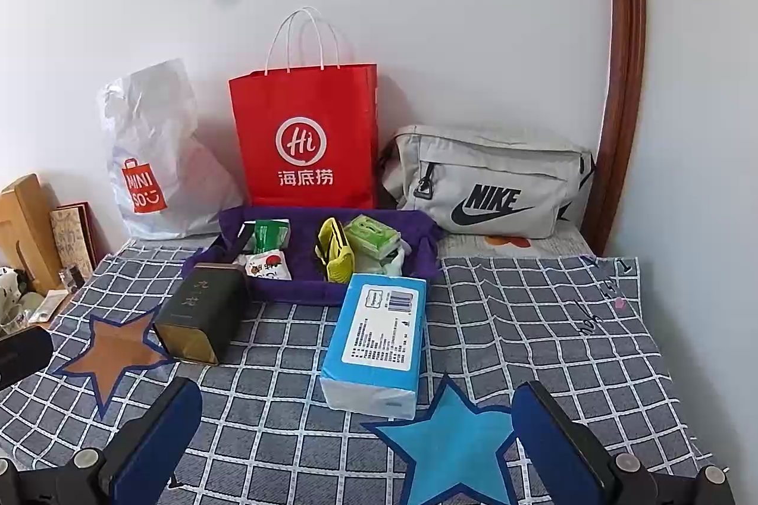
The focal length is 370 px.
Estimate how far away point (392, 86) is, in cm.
61.8
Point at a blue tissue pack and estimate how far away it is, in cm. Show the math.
Location: (374, 353)
Endpoints: (331, 339), (421, 350)
Span in the image = sqrt((421 - 331)^2 + (350 - 339)^2) = 91 px
Physical span ≈ 9.0 cm
Depth = focal length * physical span / span in the image = 370 * 9.0 / 91 = 36.6 cm
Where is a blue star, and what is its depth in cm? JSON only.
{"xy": [454, 449], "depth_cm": 31.0}
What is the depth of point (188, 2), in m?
0.516
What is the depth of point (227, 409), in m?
0.357
